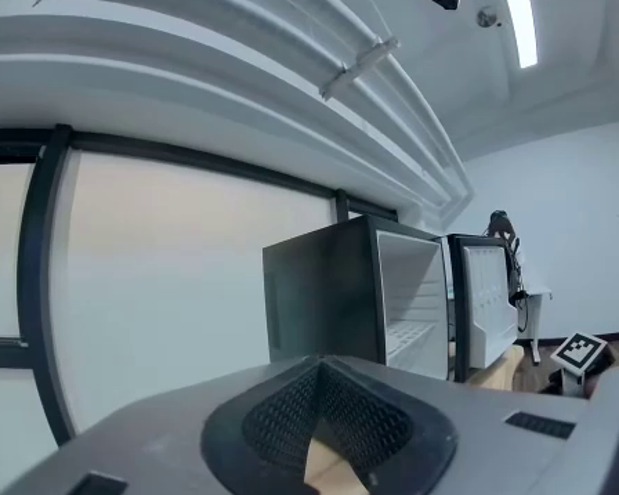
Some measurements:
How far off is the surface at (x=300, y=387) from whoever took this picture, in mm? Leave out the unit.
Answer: 87
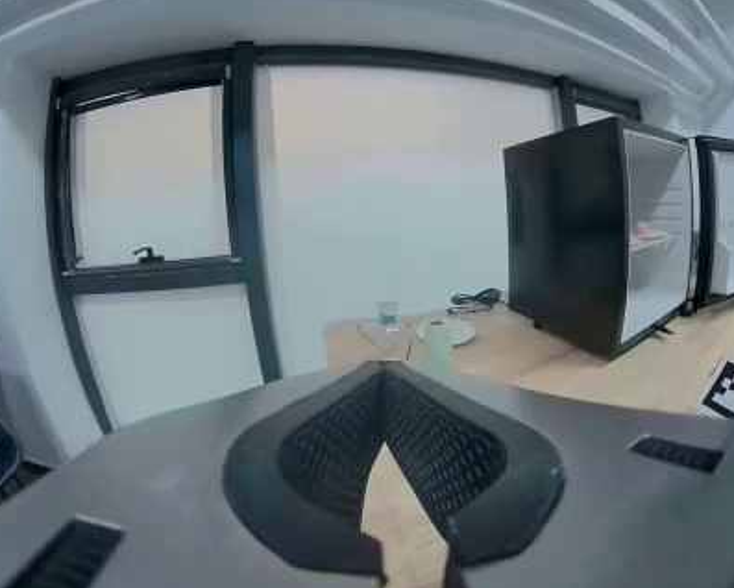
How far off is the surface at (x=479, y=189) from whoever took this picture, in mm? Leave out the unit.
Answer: 1164
